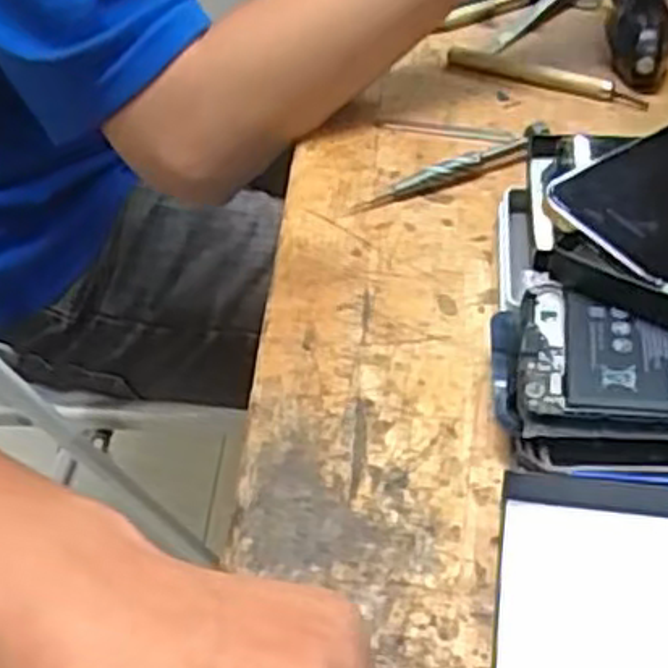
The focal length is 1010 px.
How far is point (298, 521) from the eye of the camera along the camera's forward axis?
0.375 m

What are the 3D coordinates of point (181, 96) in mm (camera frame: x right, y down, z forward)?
(-84, -130, 563)

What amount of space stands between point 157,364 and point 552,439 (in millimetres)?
472

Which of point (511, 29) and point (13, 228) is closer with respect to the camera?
point (511, 29)

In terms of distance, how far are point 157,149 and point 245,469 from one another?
0.807 ft

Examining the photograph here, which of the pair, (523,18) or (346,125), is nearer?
(346,125)

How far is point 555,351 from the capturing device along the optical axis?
405 mm

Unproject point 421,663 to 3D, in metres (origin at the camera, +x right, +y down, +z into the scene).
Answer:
(0.029, 0.110, 0.332)

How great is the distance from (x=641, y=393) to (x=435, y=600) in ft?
0.364

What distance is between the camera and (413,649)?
336 millimetres

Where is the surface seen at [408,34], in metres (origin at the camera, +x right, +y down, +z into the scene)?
(0.042, -0.169, 0.582)

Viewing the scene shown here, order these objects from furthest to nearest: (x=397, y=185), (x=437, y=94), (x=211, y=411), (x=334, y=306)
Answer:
(x=211, y=411) > (x=437, y=94) > (x=397, y=185) > (x=334, y=306)

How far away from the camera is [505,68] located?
63.2cm

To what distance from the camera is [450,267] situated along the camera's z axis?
490mm

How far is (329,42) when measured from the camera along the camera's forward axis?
56.8 cm

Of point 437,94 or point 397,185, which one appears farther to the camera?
point 437,94

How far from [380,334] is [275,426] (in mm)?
73

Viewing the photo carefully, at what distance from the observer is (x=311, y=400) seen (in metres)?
0.426

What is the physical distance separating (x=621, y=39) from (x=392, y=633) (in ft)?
1.308

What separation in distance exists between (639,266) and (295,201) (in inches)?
7.68

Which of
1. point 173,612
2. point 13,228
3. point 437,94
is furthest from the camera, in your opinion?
point 13,228

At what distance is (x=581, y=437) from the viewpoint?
38.0 centimetres

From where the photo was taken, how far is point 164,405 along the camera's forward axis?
2.720 feet
